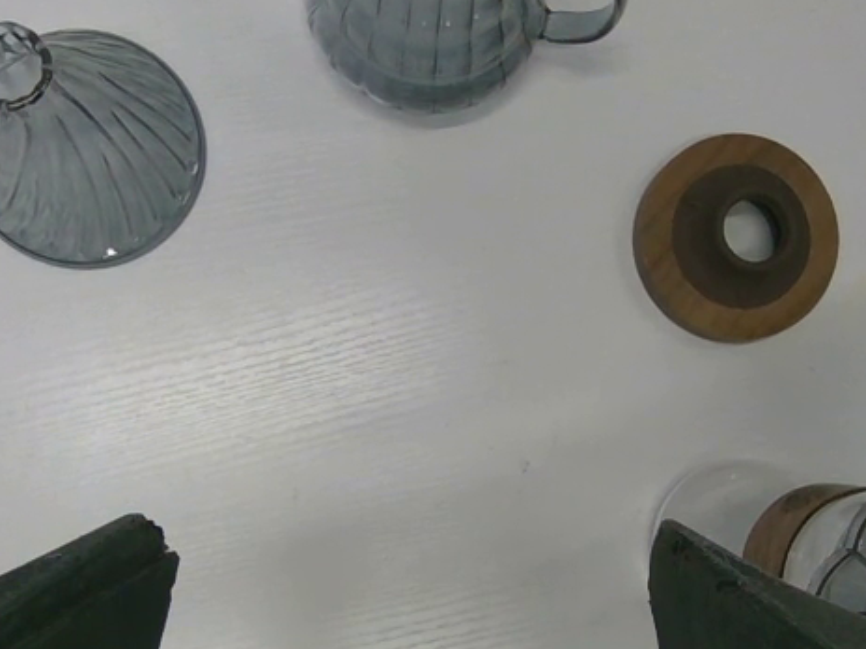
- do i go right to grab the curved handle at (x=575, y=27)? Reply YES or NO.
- YES
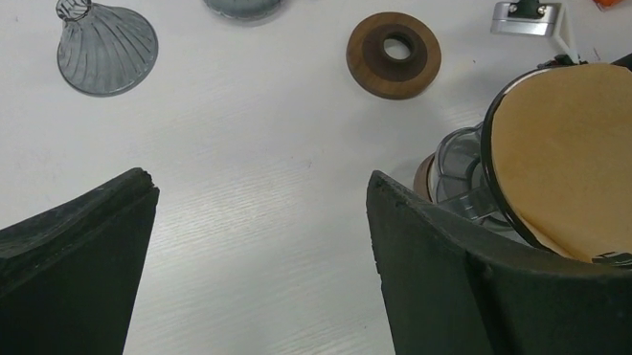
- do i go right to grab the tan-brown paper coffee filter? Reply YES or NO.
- YES
